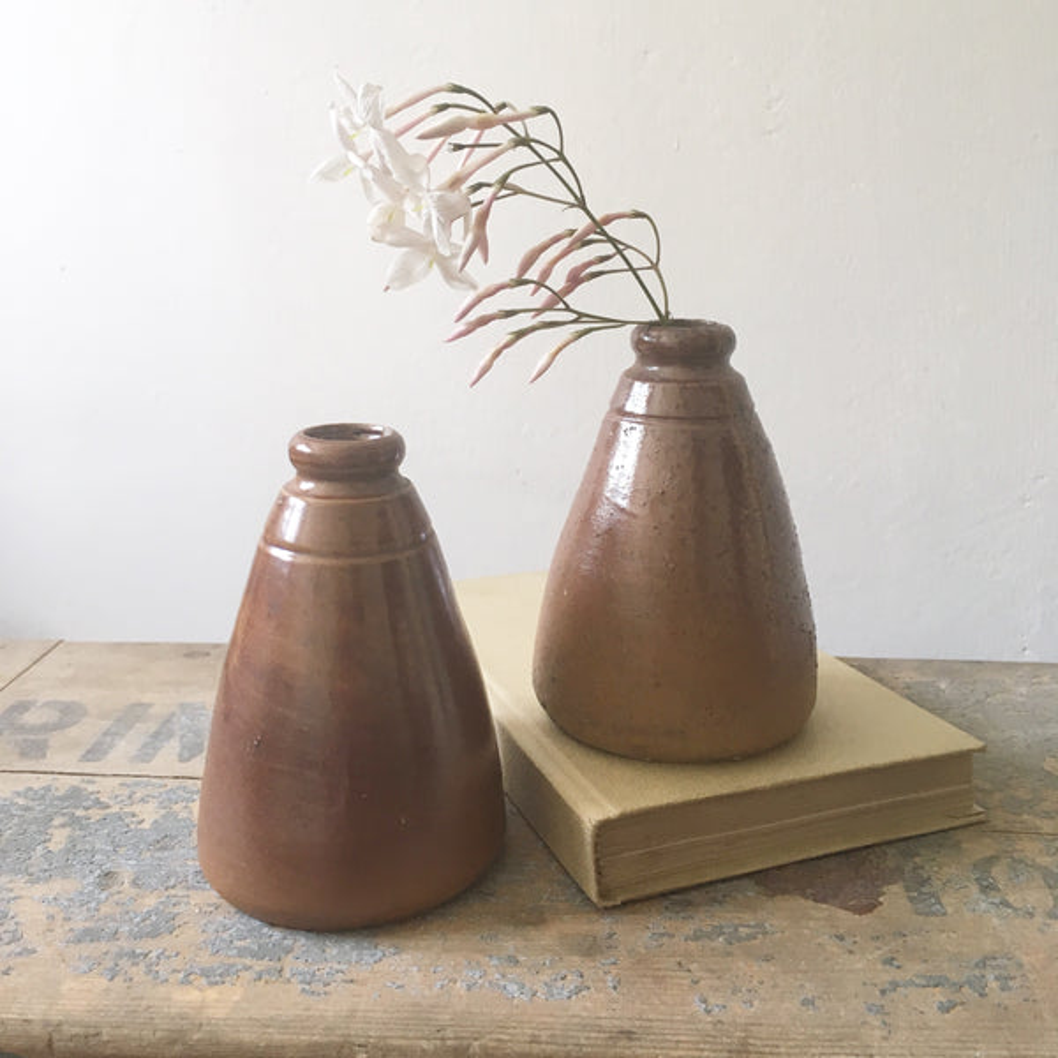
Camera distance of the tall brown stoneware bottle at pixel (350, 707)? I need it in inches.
roughly 20.5 in
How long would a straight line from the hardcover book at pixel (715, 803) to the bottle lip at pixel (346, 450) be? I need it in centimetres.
roughly 16.0 cm
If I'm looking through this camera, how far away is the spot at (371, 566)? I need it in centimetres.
roughly 52.3 cm
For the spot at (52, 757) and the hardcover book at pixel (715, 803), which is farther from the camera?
the spot at (52, 757)
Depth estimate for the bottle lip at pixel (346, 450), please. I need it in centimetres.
roughly 52.3 cm
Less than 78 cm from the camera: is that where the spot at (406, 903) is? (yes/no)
yes
